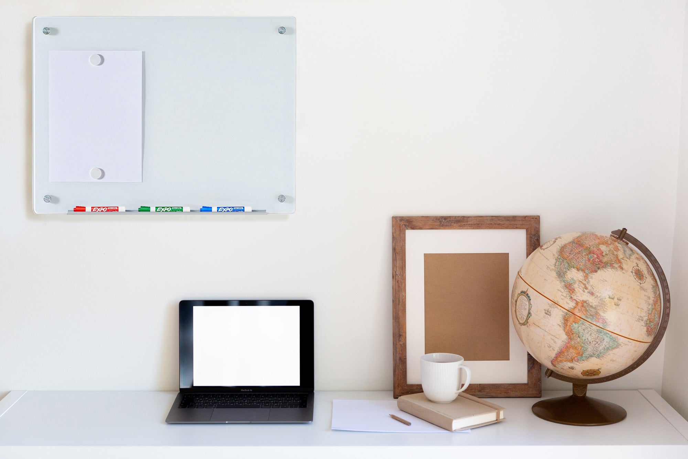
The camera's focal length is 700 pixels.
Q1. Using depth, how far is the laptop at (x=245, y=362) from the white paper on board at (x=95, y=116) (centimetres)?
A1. 65.3cm

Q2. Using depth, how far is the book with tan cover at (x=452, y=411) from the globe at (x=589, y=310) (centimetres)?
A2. 34.2cm

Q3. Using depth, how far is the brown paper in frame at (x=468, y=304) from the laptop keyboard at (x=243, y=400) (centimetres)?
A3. 55.1cm

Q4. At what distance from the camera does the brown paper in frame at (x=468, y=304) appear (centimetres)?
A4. Roughly 160.8cm.

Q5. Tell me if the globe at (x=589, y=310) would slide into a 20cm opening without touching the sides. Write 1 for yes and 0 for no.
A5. 0

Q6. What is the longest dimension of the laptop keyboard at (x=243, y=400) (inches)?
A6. It comes to about 10.9in.

